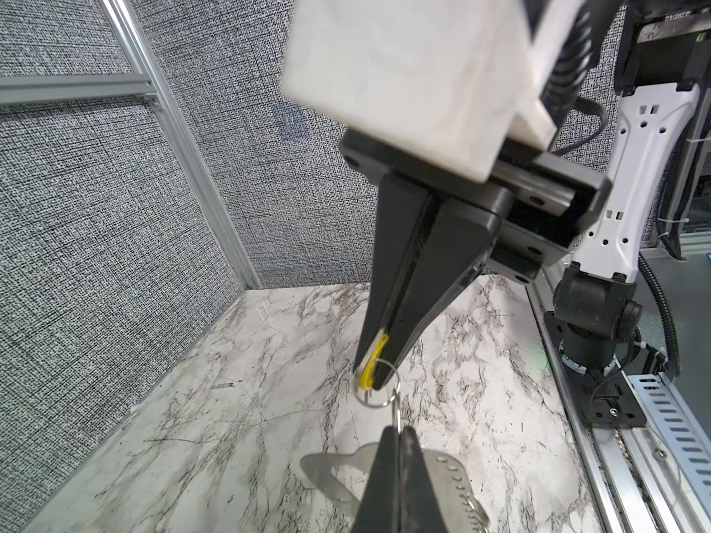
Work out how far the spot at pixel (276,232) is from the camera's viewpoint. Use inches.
32.3 inches
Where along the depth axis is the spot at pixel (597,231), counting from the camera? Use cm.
31.4 centimetres
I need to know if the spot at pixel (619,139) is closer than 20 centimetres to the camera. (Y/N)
N
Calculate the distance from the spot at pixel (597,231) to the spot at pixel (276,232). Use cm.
70.1 centimetres
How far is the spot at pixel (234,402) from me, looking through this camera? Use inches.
20.9 inches
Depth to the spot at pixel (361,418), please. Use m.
0.432 metres
